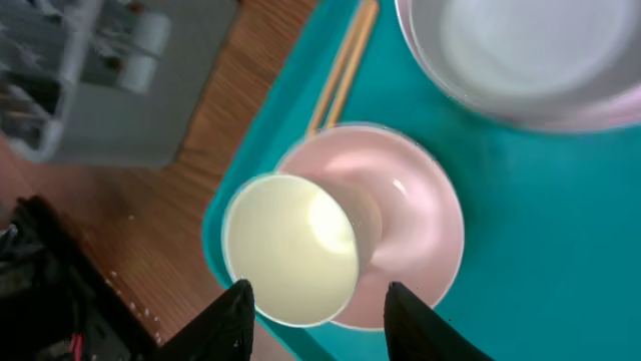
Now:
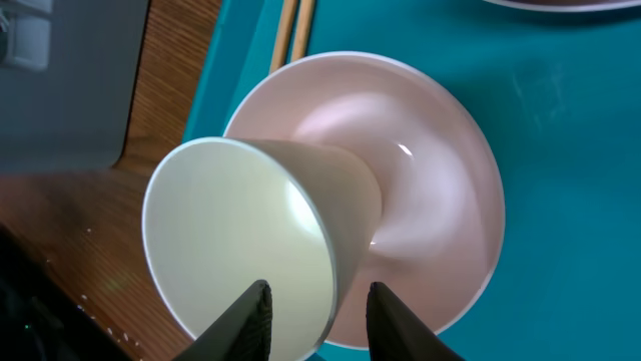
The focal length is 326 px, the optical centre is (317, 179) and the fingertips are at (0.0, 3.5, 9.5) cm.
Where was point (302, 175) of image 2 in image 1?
[344, 206]
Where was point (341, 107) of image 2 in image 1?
[361, 156]
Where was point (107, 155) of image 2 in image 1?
[160, 158]
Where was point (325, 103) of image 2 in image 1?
[348, 152]
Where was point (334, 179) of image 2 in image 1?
[354, 208]
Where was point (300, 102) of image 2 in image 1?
[335, 149]
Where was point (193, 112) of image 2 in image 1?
[247, 139]
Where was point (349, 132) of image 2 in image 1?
[363, 174]
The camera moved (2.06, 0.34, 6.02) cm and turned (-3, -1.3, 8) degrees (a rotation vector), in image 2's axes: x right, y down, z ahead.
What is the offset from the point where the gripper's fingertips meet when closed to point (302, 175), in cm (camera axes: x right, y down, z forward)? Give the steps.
In image 1: (344, 206)
Lens distortion: small
With the camera's turn undone = (344, 206) rotated by (3, 1.3, -8) degrees = (354, 184)
Parallax in x = 354 − 302 = 52 px
Pixels from centre = 354 − 317 = 37 px
Depth = (focal length × move right − pixels from centre × move ahead) ÷ parallax = (326 × 2.06 − 37 × 6.02) ÷ 52 = (671.56 − 222.74) ÷ 52 = 448.82 ÷ 52 = 8.6 cm
Right of the camera = (x − centre x) × depth ÷ focal length = (302 − 317) × 8.6 ÷ 326 = -0.4 cm
Down from the camera = (y − centre y) × depth ÷ focal length = (175 − 179) × 8.6 ÷ 326 = -0.1 cm
From the fingertips = (right, down, depth) − fingertips = (-0.4, -0.1, 8.6) − (0.0, 3.5, 9.5) = (-0.4, -3.6, -0.9) cm
If I closed now, would that point be between the fingertips? no
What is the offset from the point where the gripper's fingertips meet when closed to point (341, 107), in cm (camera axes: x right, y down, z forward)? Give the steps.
In image 1: (361, 156)
Lens distortion: small
With the camera's turn undone = (361, 156) rotated by (3, 1.3, -8) degrees = (364, 132)
Parallax in y = 132 − 107 = 25 px
Pixels from centre = 132 − 179 = -47 px
Depth = (focal length × move down − pixels from centre × move ahead) ÷ parallax = (326 × 0.34 − (-47) × 6.02) ÷ 25 = (110.84 − (-282.94)) ÷ 25 = 393.78 ÷ 25 = 15.8 cm
Right of the camera = (x − centre x) × depth ÷ focal length = (341 − 317) × 15.8 ÷ 326 = 1.2 cm
Down from the camera = (y − centre y) × depth ÷ focal length = (107 − 179) × 15.8 ÷ 326 = -3.5 cm
From the fingertips = (right, down, depth) − fingertips = (1.2, -3.5, 15.8) − (0.0, 3.5, 9.5) = (1.2, -7.0, 6.3) cm
If I closed now, would that point be between the fingertips? no
